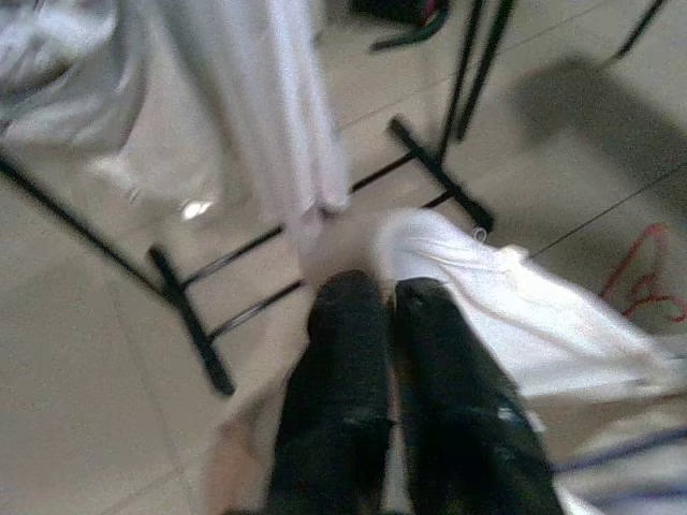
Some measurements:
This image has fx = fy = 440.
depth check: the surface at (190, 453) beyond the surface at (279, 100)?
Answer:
Yes.
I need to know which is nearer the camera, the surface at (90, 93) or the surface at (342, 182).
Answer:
The surface at (90, 93).
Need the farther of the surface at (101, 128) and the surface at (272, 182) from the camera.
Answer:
The surface at (272, 182).
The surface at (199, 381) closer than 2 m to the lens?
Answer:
Yes.
